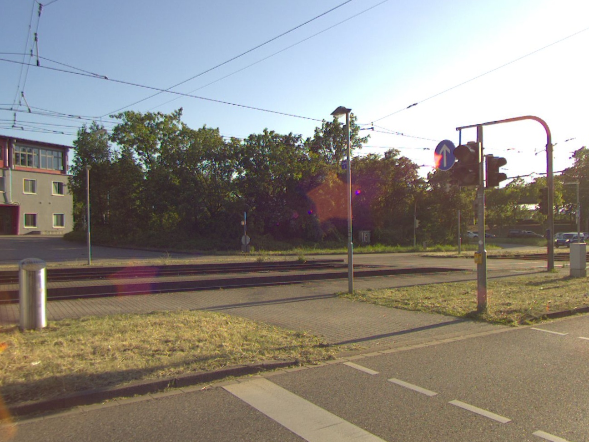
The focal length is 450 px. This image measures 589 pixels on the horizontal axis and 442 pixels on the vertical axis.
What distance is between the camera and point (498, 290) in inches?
442

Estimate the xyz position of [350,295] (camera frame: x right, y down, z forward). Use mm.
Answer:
(1278, 1633, 10384)

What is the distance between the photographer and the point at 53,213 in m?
59.3

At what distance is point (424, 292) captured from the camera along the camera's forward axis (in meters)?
10.6

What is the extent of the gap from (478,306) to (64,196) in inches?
2483

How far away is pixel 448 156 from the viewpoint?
9.26 metres

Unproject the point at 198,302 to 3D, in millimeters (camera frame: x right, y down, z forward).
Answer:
(-1954, 1593, 8909)

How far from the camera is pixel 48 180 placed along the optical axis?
191 ft

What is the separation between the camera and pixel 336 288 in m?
11.2

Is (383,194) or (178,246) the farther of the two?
(383,194)

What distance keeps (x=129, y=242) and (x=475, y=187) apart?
36.9m

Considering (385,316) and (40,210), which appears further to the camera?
(40,210)

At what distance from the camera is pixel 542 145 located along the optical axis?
64.2ft

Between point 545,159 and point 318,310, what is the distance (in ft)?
50.7

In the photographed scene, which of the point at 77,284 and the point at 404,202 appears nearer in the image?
the point at 77,284

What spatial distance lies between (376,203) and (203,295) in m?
55.6

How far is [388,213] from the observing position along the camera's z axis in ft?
188

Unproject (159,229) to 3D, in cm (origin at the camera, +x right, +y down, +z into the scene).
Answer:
(-1246, 77, 4034)

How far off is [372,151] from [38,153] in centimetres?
4617

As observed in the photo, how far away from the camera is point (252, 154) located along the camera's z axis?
43.6 meters

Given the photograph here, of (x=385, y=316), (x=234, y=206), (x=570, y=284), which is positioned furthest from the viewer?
(x=234, y=206)

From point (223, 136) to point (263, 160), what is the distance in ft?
32.4

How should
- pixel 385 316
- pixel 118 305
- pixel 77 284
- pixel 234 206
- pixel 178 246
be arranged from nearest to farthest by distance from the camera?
pixel 385 316, pixel 118 305, pixel 77 284, pixel 178 246, pixel 234 206
